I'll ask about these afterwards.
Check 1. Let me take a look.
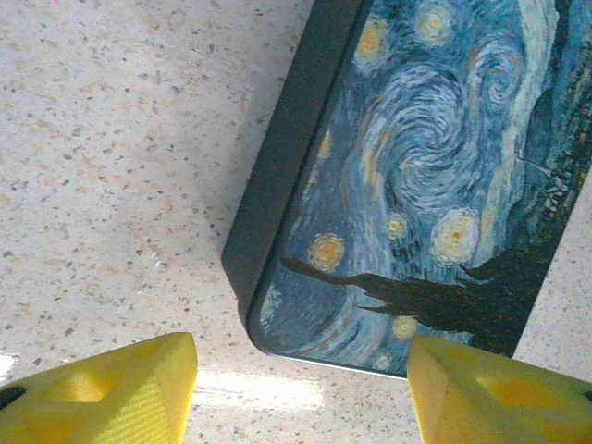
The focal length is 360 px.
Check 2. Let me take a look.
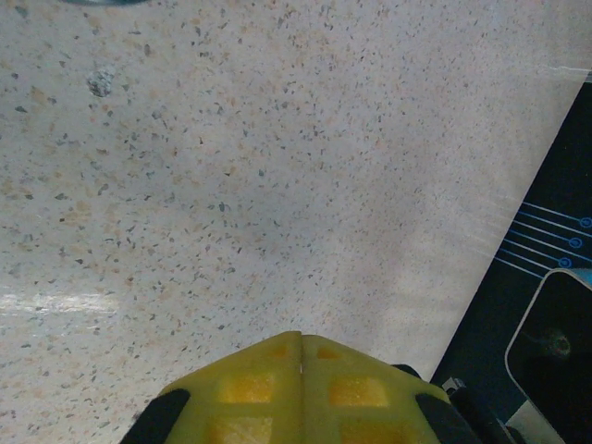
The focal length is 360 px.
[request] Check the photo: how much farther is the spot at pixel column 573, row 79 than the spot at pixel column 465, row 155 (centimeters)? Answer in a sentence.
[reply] The distance from the camera to the spot at pixel column 573, row 79 exceeds that to the spot at pixel column 465, row 155 by 18.4 cm.
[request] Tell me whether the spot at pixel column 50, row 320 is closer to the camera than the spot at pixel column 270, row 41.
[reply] yes
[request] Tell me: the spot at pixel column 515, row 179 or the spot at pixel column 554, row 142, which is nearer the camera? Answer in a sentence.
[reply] Weighing the spot at pixel column 515, row 179 against the spot at pixel column 554, row 142 for camera distance, the nearer is the spot at pixel column 515, row 179.
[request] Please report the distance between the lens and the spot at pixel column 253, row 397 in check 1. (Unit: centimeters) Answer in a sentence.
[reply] The spot at pixel column 253, row 397 in check 1 lies at roughly 20.7 cm from the camera.
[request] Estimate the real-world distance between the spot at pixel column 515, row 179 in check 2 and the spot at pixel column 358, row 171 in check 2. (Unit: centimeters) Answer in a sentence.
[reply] In the real scene, the spot at pixel column 515, row 179 in check 2 and the spot at pixel column 358, row 171 in check 2 are separated by 39.8 cm, point to point.
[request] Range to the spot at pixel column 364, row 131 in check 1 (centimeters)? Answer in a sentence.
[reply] From the look of it, the spot at pixel column 364, row 131 in check 1 is 11.8 cm from the camera.
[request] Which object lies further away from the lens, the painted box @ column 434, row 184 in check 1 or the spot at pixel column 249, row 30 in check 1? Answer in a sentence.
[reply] As for the painted box @ column 434, row 184 in check 1 and the spot at pixel column 249, row 30 in check 1, the farther away is the spot at pixel column 249, row 30 in check 1.
